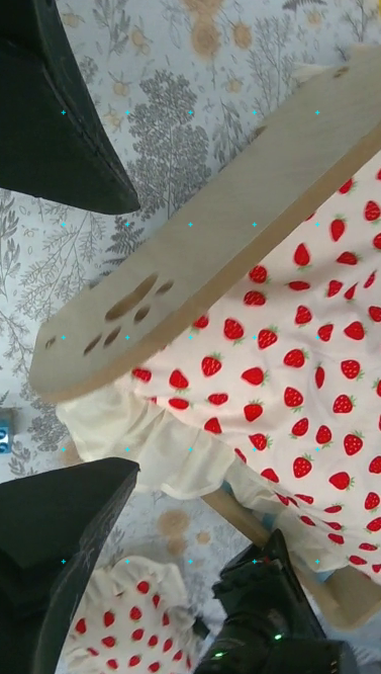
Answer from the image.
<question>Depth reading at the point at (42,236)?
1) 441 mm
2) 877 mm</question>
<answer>1) 441 mm</answer>
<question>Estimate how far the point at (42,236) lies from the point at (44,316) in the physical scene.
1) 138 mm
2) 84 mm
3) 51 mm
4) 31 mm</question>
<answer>2) 84 mm</answer>
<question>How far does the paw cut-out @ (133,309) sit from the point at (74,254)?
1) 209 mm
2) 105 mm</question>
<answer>1) 209 mm</answer>
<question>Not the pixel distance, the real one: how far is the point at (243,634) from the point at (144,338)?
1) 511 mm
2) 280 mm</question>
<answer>2) 280 mm</answer>
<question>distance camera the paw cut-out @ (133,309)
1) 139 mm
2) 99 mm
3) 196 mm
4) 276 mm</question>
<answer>4) 276 mm</answer>
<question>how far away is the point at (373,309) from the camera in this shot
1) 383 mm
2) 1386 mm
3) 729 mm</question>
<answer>1) 383 mm</answer>
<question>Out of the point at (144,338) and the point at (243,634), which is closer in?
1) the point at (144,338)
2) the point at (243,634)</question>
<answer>1) the point at (144,338)</answer>
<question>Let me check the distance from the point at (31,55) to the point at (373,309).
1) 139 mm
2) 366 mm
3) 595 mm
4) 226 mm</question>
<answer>2) 366 mm</answer>
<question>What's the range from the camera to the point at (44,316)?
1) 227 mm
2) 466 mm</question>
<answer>2) 466 mm</answer>
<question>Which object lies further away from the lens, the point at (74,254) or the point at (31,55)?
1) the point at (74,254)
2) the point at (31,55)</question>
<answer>1) the point at (74,254)</answer>
